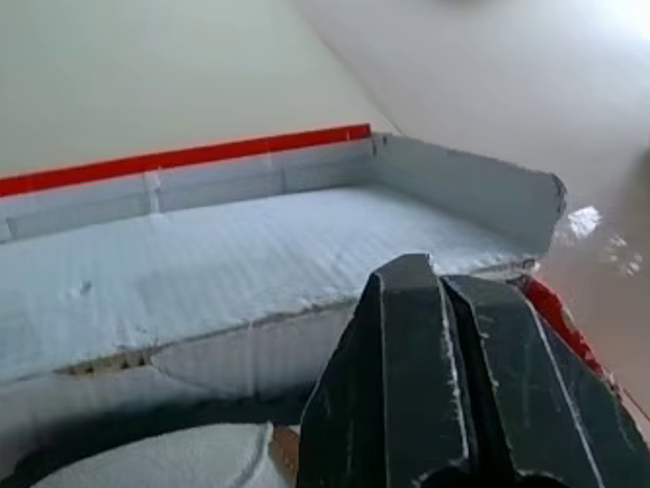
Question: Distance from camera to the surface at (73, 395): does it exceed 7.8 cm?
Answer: Yes.

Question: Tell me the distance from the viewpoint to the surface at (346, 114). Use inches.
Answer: Roughly 15.3 in.

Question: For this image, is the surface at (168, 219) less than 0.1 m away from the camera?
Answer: No.

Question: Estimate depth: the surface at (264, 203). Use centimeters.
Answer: Roughly 26.6 cm.

